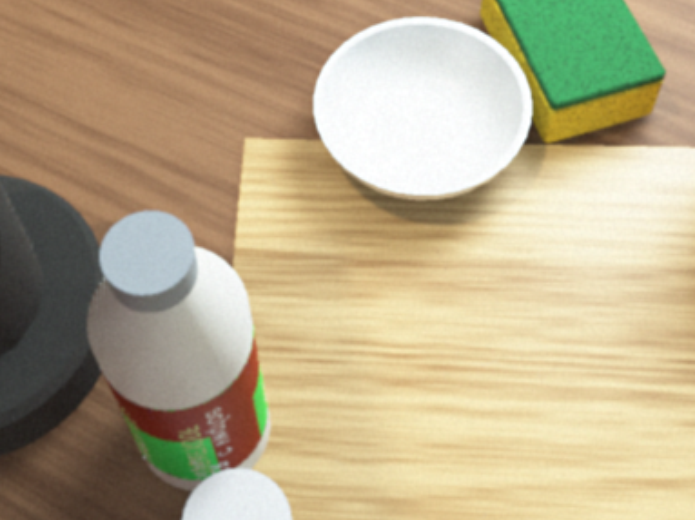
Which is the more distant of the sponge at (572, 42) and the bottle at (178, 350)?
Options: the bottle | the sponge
the sponge
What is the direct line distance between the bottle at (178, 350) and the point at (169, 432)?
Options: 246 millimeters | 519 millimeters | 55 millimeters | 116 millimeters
55 millimeters
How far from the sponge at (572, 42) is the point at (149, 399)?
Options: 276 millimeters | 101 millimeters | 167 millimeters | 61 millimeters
276 millimeters
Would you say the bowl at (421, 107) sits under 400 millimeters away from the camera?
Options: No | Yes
No
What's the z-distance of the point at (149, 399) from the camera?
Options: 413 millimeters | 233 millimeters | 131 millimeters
413 millimeters
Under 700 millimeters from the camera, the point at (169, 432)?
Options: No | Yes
Yes
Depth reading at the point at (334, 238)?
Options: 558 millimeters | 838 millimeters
558 millimeters
